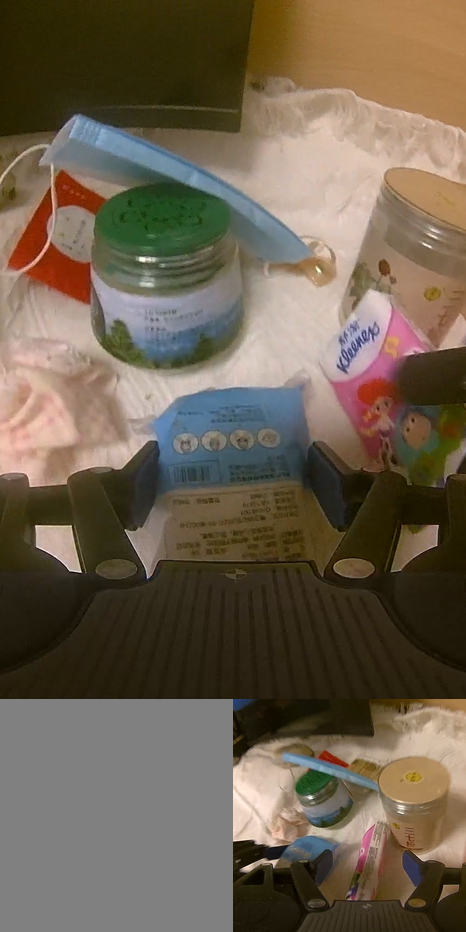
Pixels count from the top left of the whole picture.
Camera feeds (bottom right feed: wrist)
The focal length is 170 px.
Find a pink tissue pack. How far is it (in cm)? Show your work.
Location: (369, 864)
Opposite edges: (358, 858), (382, 865)
Apparent size = √((382 − 358)² + (865 − 858)²) = 25 px
Real size ≈ 2.6 cm
Depth = focal length × real size / apparent size = 170 × 2.6 / 25 = 17.7 cm
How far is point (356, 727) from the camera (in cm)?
29.5
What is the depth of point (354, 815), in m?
0.288
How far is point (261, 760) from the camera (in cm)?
48.0
